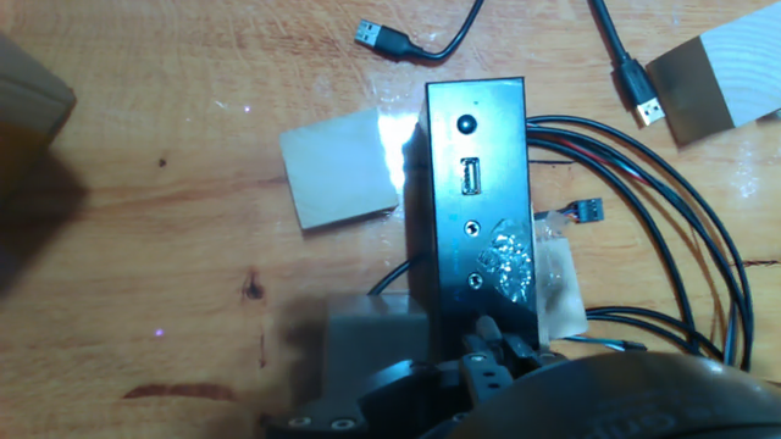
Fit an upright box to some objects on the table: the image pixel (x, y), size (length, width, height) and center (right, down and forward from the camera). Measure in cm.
black metal box: [470, 216], [11.5, 4.7, 8.3], [3.5, 0.0, 27.3] cm

